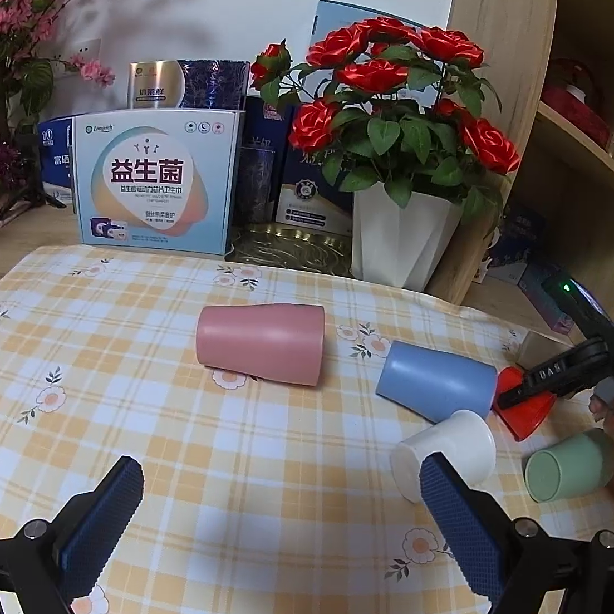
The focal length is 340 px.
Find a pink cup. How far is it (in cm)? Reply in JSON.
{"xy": [264, 341], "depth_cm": 27.4}
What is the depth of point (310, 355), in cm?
27.0
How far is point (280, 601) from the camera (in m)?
0.176
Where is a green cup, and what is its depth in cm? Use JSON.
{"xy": [561, 471], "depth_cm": 21.6}
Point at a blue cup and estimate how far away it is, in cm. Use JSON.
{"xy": [435, 383], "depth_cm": 27.2}
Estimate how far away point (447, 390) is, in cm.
26.6
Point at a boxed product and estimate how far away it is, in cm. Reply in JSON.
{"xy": [153, 172], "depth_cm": 43.8}
